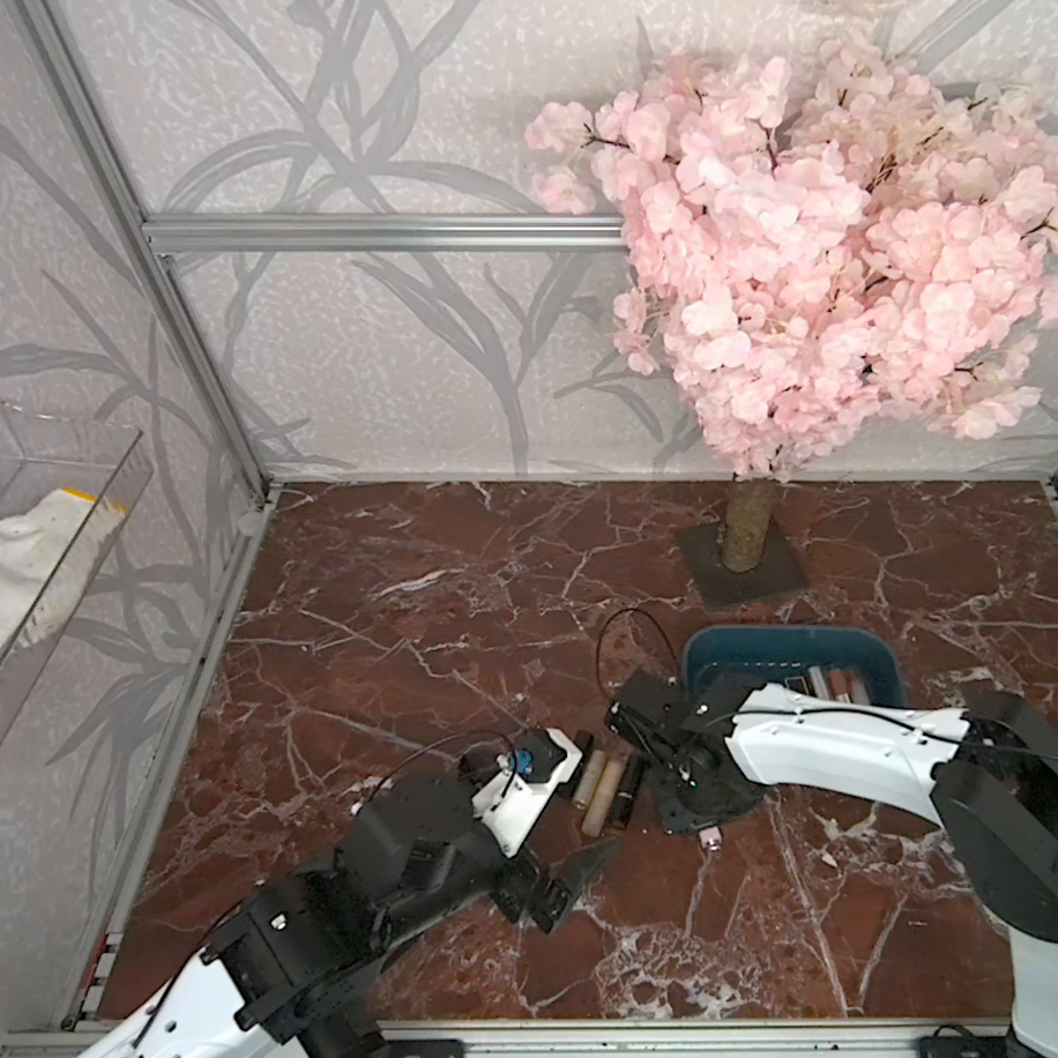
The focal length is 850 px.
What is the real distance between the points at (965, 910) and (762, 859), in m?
0.204
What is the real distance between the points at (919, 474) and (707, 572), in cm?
38.8
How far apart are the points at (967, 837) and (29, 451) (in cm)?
86.1
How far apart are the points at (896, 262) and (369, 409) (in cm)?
76.2
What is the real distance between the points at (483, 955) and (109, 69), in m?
0.943
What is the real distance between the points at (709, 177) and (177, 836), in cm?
83.5
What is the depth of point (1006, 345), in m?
0.743
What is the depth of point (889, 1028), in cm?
79.8
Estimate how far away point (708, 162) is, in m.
0.556
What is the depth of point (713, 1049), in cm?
78.2
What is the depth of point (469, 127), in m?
0.895
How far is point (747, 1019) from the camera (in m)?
0.796
